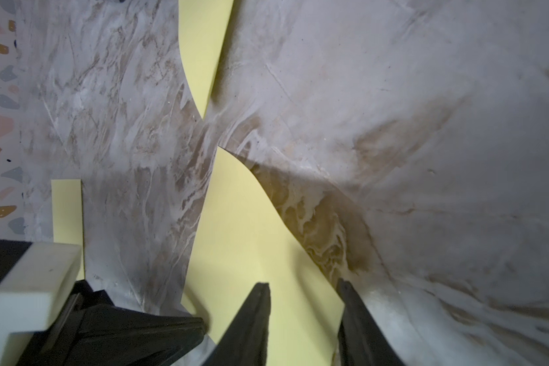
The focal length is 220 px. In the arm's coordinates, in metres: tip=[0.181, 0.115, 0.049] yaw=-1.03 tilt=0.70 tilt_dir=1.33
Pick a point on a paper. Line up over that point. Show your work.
Paper: at (238, 227)
Spot straight below the gripper: (339, 261)
Error right in the image ≈ -0.079 m
Error up in the image ≈ 0.009 m
Image right, in the arm's axes = (cos(yaw), sin(yaw)) = (cos(-1.03), sin(-1.03)) = (0.515, -0.857)
Image up, in the arm's axes = (-sin(yaw), cos(yaw)) = (0.857, 0.515)
Move = error right × image right + error up × image up = -0.079 × (0.515, -0.857) + 0.009 × (0.857, 0.515) = (-0.033, 0.072) m
Target = tip + move = (0.181, 0.115) + (-0.033, 0.072) = (0.148, 0.187) m
Length of the move = √((-0.033)² + 0.072²) = 0.079 m
Lined up before the move (within 0.02 m)? 0.079 ≥ 0.02, so no
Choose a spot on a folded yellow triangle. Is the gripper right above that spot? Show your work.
Folded yellow triangle: at (203, 38)
Spot straight below the gripper: (339, 261)
Error right in the image ≈ -0.100 m
Error up in the image ≈ 0.138 m
Image right, in the arm's axes = (cos(yaw), sin(yaw)) = (cos(-1.03), sin(-1.03)) = (0.515, -0.857)
Image up, in the arm's axes = (-sin(yaw), cos(yaw)) = (0.857, 0.515)
Move = error right × image right + error up × image up = -0.100 × (0.515, -0.857) + 0.138 × (0.857, 0.515) = (0.067, 0.157) m
Target = tip + move = (0.181, 0.115) + (0.067, 0.157) = (0.248, 0.272) m
Length of the move = √(0.067² + 0.157²) = 0.171 m
Lined up (within 0.02 m)? 0.171 ≥ 0.02, so no
